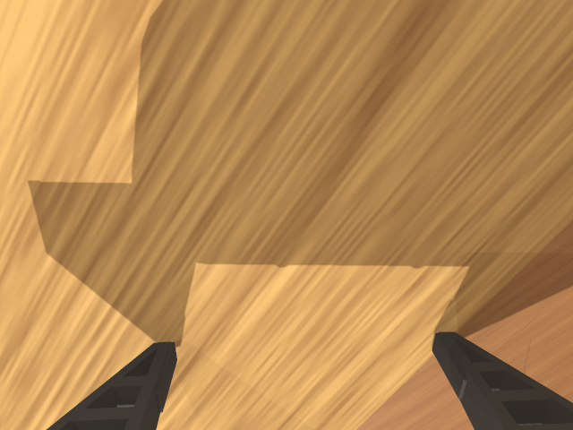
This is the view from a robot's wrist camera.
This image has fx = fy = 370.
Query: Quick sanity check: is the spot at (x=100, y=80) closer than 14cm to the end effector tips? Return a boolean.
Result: True
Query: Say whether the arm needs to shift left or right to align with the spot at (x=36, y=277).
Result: left
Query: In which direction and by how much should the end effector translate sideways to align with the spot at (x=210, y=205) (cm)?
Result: 2.4 to the left
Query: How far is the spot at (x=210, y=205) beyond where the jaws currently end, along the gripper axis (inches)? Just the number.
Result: 0.2
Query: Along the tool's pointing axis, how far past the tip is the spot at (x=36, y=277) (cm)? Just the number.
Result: 0.5
